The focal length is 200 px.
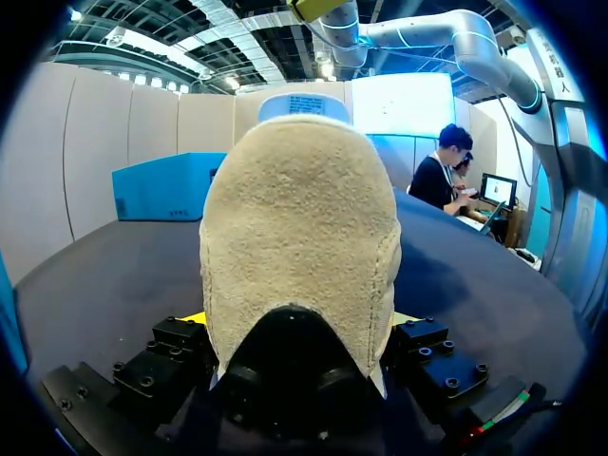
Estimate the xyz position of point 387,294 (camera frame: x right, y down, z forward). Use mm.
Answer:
(29, 21, 63)

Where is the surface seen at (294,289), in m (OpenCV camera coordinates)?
(-0.002, 0.017, 0.058)

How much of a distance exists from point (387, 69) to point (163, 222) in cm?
268.1

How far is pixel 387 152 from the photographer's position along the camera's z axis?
6.323 ft

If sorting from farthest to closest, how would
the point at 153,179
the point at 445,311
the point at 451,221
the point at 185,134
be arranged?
the point at 185,134 → the point at 451,221 → the point at 153,179 → the point at 445,311

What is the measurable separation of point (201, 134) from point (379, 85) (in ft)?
7.213

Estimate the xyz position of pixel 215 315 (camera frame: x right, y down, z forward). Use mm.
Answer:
(-30, 29, 61)

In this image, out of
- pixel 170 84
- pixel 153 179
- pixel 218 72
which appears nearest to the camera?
pixel 153 179

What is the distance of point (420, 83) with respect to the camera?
45.52 inches

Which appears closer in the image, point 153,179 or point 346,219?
point 346,219

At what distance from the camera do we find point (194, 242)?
27.3cm

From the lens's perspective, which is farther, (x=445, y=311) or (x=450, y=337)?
(x=445, y=311)

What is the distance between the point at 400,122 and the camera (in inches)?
57.44

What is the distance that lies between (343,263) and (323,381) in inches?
1.42

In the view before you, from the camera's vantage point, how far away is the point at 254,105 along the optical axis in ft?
7.408

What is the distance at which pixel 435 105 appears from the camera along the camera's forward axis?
1.148m

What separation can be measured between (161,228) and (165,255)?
0.482ft

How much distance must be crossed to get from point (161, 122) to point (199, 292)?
8.113ft

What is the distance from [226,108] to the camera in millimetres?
2271

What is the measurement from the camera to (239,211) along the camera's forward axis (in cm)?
6.0

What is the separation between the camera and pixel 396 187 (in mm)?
2015

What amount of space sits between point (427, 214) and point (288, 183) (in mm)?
530

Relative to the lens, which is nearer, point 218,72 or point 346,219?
point 346,219
